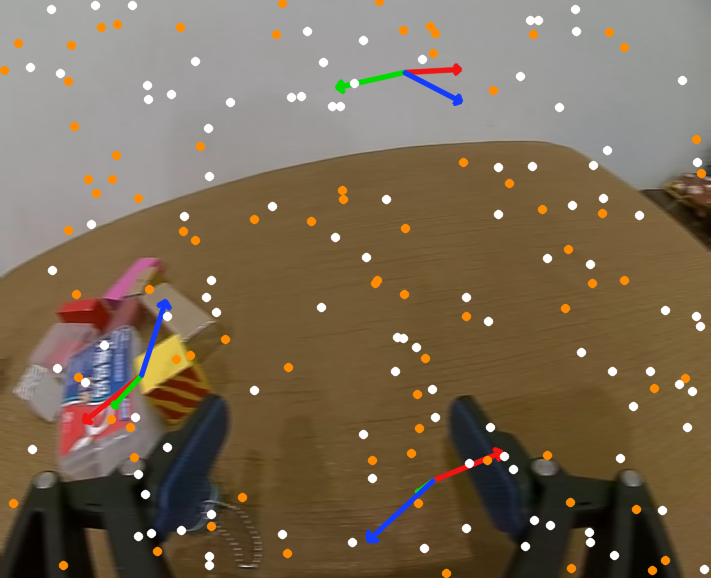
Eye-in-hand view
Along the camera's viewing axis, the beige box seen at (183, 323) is 17.7 centimeters out.
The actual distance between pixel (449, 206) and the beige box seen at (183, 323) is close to 20.4 centimeters.
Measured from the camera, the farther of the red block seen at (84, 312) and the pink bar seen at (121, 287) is the pink bar.
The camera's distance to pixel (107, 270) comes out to 30.7 centimeters.
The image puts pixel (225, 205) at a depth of 33.8 centimeters.
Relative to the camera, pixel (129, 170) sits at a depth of 44.2 centimeters.
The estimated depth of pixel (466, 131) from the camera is 42.0 centimeters.
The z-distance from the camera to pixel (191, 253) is 27.6 centimeters.
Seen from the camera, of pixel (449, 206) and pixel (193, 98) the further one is pixel (193, 98).
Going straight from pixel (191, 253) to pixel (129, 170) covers 32.8 centimeters.
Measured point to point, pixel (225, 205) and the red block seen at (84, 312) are 19.3 centimeters apart.
